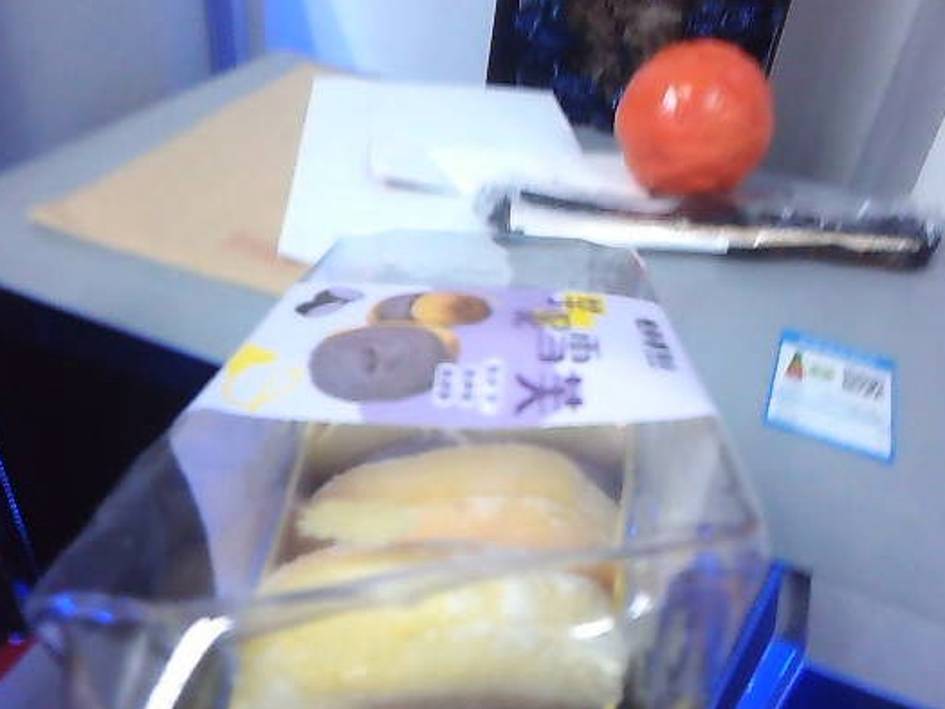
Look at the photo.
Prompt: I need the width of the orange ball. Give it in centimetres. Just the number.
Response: 7.6

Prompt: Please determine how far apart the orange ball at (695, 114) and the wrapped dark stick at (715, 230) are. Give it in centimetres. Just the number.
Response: 5.5

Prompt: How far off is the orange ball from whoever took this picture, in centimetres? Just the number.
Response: 38.6

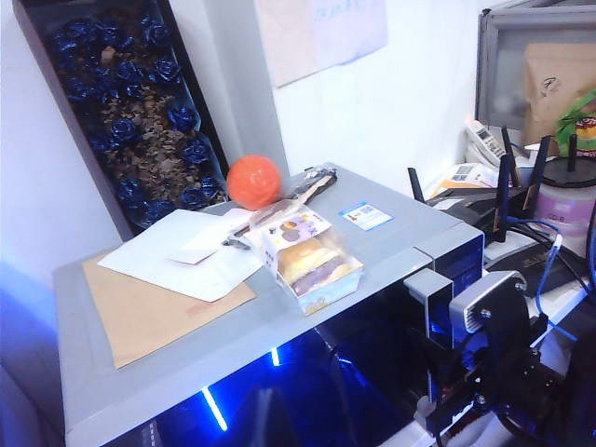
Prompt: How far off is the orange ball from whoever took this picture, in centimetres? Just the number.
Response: 57.0

